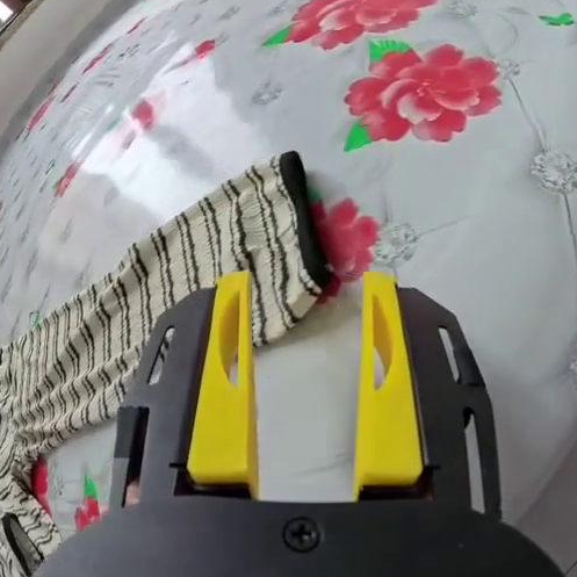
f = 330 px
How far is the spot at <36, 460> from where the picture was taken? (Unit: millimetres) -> 376
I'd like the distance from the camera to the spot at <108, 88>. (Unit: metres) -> 0.761
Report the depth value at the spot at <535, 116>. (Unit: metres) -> 0.228
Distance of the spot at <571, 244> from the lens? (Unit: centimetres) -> 18.9
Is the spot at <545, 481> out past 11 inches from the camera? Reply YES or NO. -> NO
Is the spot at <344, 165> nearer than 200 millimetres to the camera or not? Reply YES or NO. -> NO
